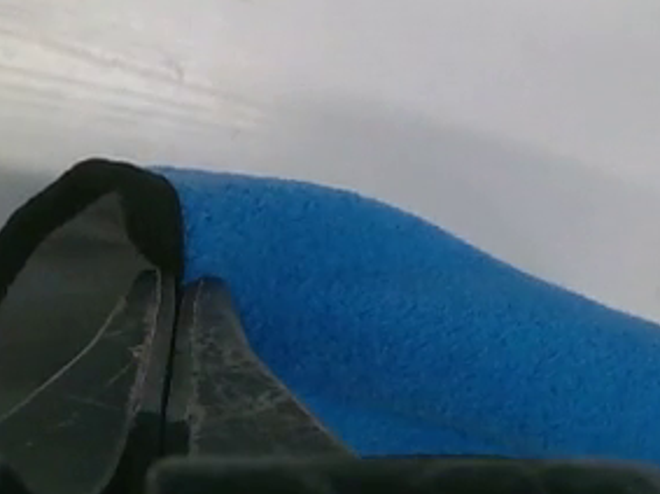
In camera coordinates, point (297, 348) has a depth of 15.7 centimetres.
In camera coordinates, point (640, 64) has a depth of 42.1 centimetres.
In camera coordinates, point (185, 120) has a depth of 28.9 centimetres.
